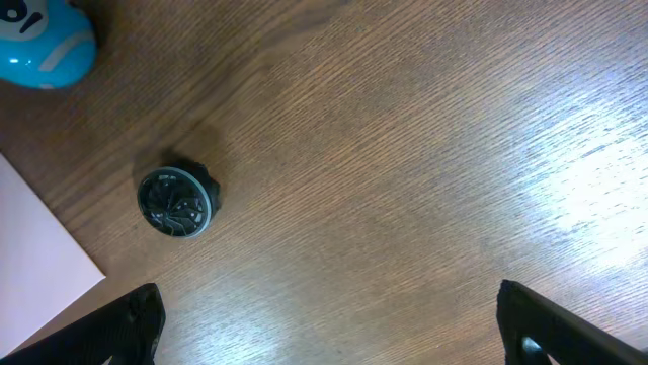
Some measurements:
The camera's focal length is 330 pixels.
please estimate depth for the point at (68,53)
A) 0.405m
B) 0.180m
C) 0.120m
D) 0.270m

B) 0.180m

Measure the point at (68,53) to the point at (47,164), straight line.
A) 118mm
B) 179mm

A) 118mm

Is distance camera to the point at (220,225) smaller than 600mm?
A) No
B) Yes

B) Yes

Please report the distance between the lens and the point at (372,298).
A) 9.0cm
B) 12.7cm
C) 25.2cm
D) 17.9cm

C) 25.2cm

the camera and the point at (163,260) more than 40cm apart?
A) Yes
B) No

B) No

